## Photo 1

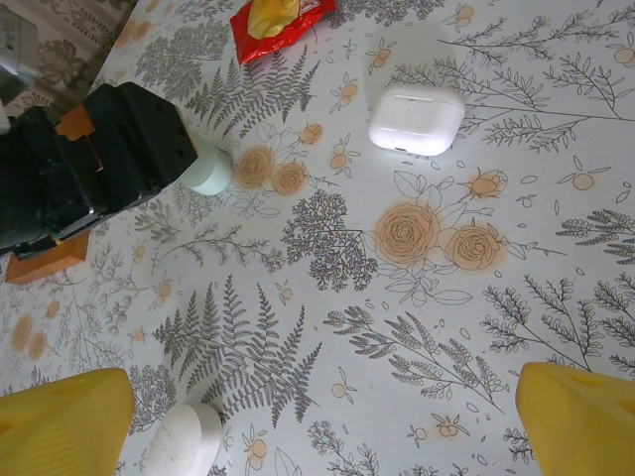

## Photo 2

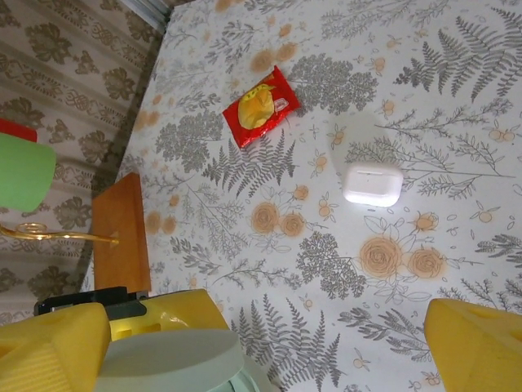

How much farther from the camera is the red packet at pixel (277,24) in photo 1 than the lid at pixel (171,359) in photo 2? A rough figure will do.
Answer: 252 millimeters
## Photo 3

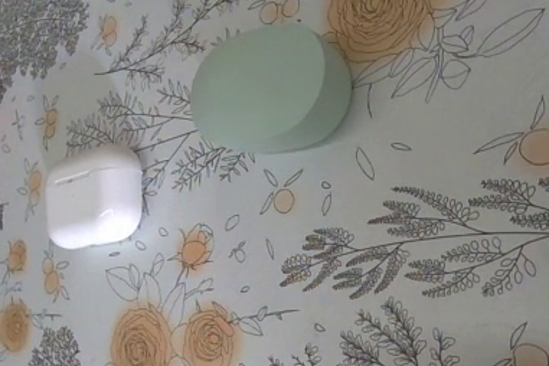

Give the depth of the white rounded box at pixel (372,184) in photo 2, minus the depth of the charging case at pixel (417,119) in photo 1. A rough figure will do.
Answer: 80 millimeters
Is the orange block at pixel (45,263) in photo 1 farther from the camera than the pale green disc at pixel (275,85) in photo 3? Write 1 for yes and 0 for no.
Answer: 1
